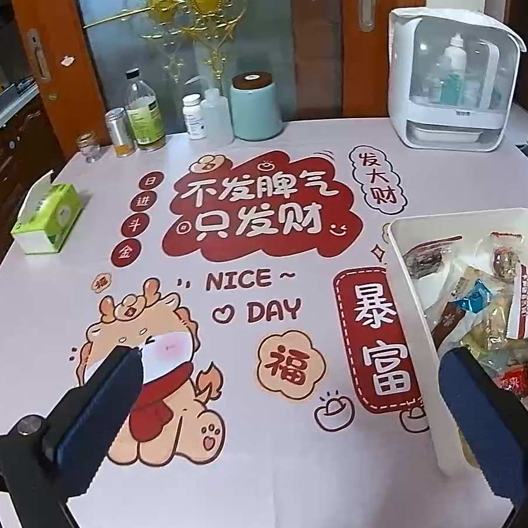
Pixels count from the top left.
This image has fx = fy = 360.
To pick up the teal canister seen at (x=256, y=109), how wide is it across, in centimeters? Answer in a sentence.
The physical width of the teal canister seen at (x=256, y=109) comes out to 9.9 centimeters.

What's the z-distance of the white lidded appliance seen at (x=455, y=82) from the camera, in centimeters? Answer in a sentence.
The camera is separated from the white lidded appliance seen at (x=455, y=82) by 60.5 centimeters.

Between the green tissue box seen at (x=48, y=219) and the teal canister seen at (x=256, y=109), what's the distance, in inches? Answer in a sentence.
The Euclidean distance from the green tissue box seen at (x=48, y=219) to the teal canister seen at (x=256, y=109) measures 18.1 inches.

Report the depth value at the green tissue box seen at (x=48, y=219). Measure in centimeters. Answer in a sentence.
The depth of the green tissue box seen at (x=48, y=219) is 52.3 centimeters.

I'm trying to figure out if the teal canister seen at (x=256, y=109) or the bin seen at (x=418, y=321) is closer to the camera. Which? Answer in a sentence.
From the camera's viewpoint, the closer of the teal canister seen at (x=256, y=109) and the bin seen at (x=418, y=321) is the bin.

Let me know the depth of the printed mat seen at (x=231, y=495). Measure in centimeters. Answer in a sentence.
The printed mat seen at (x=231, y=495) sits 29.4 centimeters from the camera.

